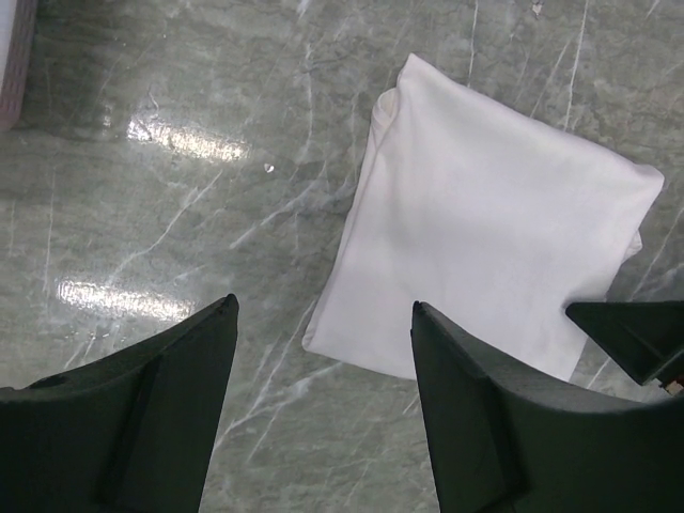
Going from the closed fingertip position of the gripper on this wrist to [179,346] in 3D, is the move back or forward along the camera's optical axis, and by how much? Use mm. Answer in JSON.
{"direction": "back", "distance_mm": 51}

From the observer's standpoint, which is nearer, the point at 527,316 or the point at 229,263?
the point at 229,263

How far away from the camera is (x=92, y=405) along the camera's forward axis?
0.064 meters

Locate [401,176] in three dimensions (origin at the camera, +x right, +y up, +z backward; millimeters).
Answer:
(48, 65, -330)

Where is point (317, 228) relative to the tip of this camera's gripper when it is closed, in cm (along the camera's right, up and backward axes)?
(-1.2, 4.2, -17.9)

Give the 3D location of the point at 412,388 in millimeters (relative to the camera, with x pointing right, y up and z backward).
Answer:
(64, -116, -376)

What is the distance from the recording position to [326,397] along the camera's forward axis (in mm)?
359

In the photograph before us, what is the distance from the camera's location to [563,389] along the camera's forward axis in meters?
0.074

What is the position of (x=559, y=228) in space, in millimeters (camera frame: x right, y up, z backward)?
(185, 26, -350)

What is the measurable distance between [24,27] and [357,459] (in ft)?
1.289

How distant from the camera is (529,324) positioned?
357mm

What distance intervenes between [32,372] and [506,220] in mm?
381

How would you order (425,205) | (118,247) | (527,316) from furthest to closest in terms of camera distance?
(527,316)
(425,205)
(118,247)

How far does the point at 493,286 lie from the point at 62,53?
35.5 cm

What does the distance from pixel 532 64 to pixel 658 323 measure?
22.4cm

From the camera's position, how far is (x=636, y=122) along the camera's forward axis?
1.234 feet

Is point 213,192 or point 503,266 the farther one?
point 503,266

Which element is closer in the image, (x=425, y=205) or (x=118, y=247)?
(x=118, y=247)

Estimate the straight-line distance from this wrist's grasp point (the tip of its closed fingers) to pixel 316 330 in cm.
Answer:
18.2

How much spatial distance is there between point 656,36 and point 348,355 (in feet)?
1.263

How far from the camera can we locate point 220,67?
29.1 centimetres

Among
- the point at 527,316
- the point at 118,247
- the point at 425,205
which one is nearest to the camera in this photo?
the point at 118,247

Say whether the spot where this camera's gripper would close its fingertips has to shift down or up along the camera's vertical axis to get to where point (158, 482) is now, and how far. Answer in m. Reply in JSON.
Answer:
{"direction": "down", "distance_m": 0.030}

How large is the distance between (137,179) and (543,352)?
0.356m

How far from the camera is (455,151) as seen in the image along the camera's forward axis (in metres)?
0.329

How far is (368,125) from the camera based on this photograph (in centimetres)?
32.3

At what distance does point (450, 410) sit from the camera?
0.098m
